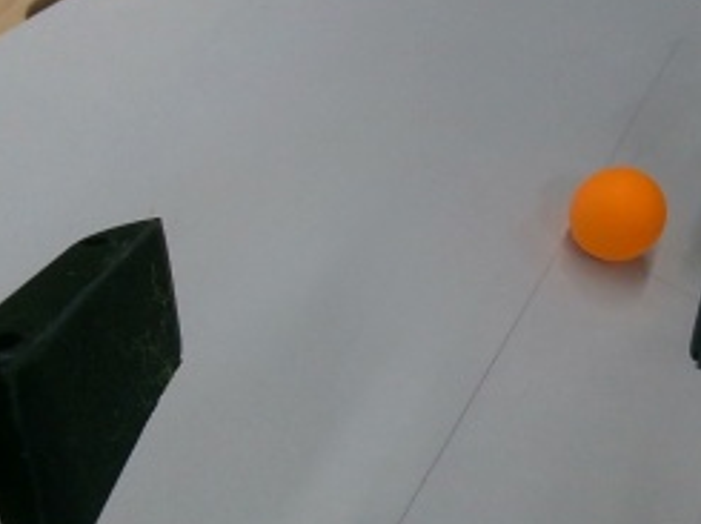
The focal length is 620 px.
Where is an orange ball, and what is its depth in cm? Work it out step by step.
Pixel: (619, 207)
Edge pixels: (570, 213), (665, 213)
Size in the image = 665 - 570 = 95 px
Physical size ≈ 3.8 cm
Depth = focal length × physical size / size in the image = 620 × 3.8 / 95 = 24.8 cm
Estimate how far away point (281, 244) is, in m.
0.266
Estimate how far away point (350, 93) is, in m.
0.324
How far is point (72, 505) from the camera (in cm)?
7.2
